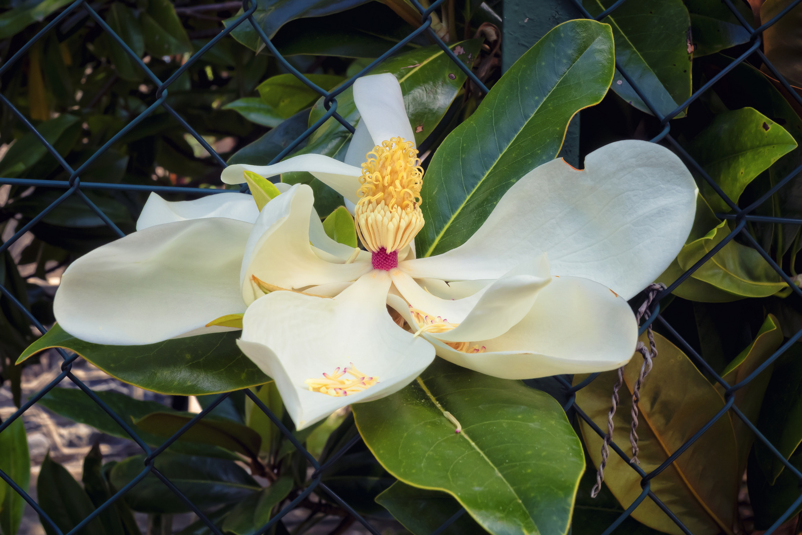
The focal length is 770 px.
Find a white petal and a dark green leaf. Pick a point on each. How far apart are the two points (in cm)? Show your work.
White petal: pixel (583, 220), depth: about 31.0 cm
Dark green leaf: pixel (167, 362), depth: about 31.0 cm
Offset in the image plane: about 17.7 cm
Depth offset = 31.0 - 31.0 = 0.0 cm
Total distance = sqrt(offset in the image plane^2 + depth offset^2) = sqrt(17.7^2 + 0.0^2) = 17.7 cm
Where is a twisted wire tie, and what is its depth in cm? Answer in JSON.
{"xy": [635, 388], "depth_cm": 33.1}
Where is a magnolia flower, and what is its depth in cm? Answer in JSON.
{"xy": [391, 290], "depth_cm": 31.0}
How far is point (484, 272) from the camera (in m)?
0.313
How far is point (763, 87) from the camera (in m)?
0.429
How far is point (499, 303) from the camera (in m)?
0.256
